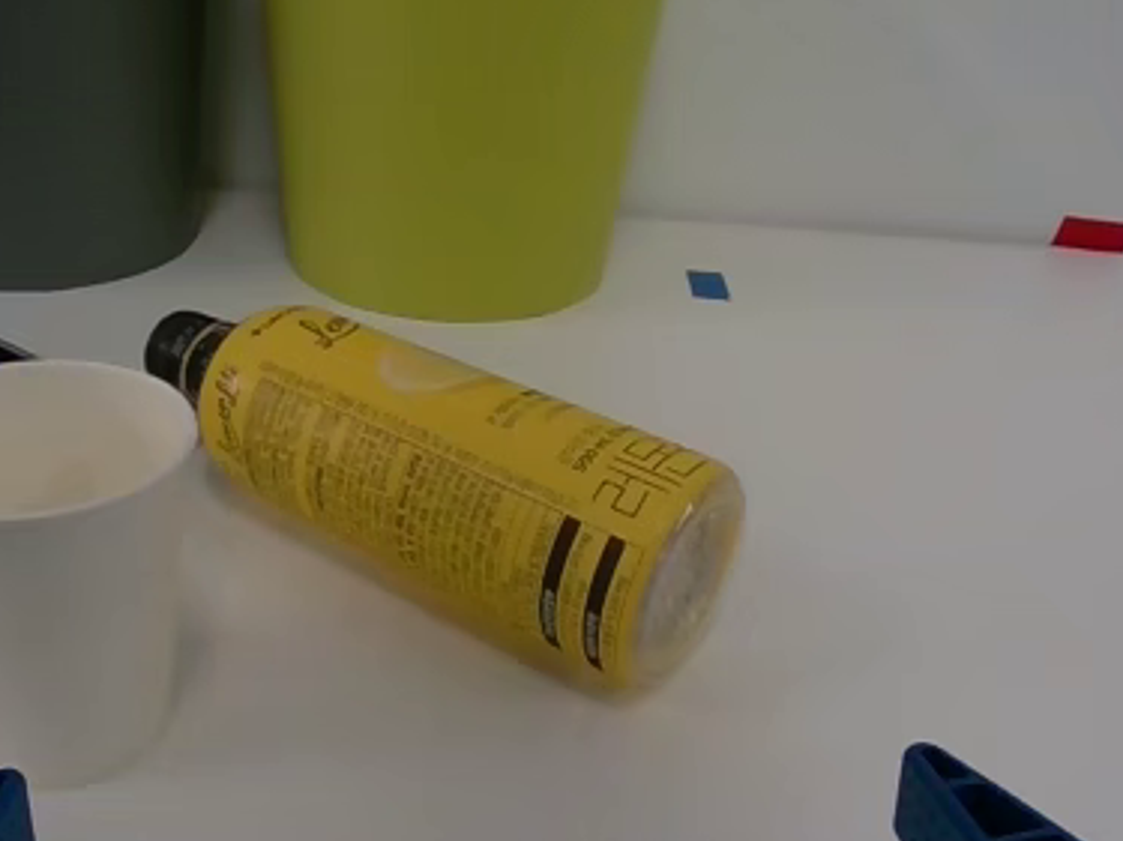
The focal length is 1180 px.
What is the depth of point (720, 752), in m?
0.305
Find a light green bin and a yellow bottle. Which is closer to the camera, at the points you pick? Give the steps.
Light green bin: pixel (462, 7), depth ≈ 45.6 cm
Yellow bottle: pixel (582, 546), depth ≈ 29.0 cm
Depths: 29.0 < 45.6
Closer: yellow bottle
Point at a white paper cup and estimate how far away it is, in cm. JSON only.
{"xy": [34, 546], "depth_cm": 23.3}
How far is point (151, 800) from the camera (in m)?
0.277
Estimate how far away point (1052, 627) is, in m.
0.363
